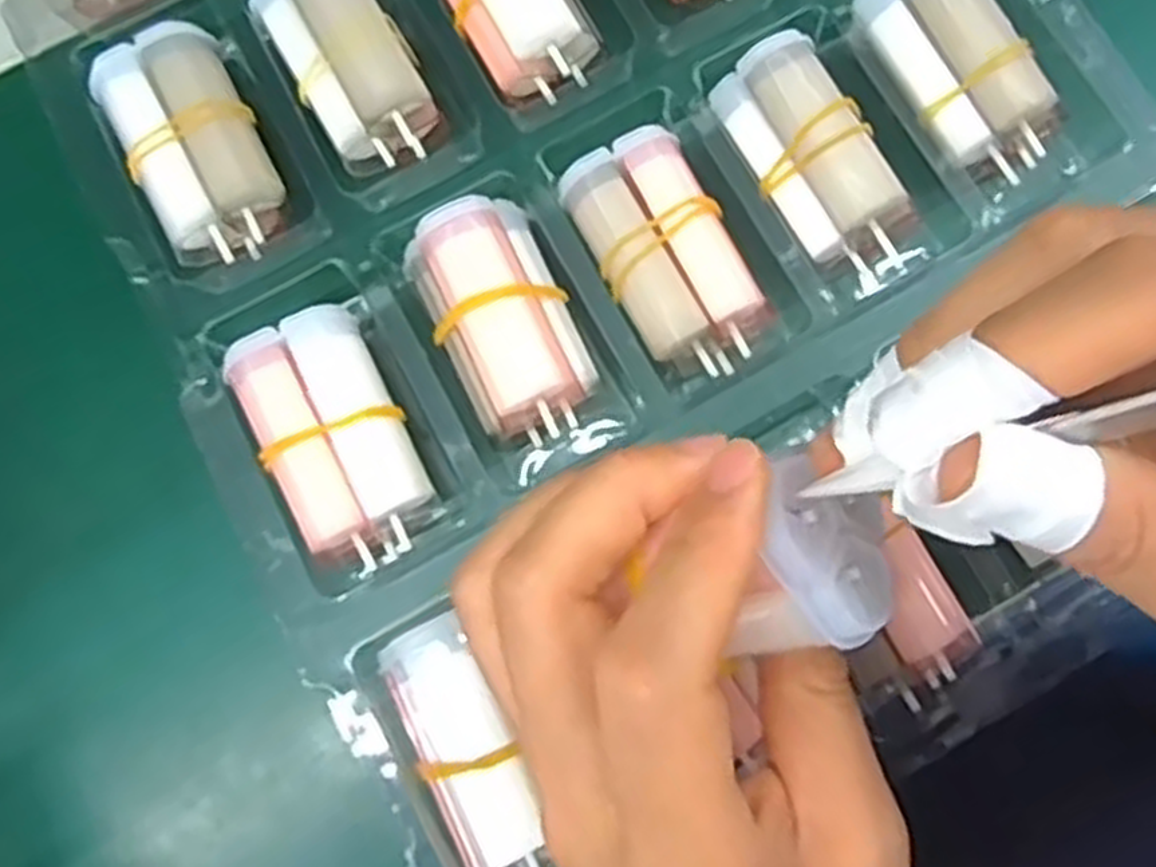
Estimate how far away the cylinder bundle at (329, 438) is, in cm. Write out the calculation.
Opposite edges: (275, 325), (391, 555)
True size ~ 7.0 cm
Apparent size = sqrt((391 - 275)**2 + (555 - 325)**2) = 258 px
Focal length ~ 1040 px
Distance = focal length * true size / apparent size = 1040 * 7.0 / 258 = 28.2 cm
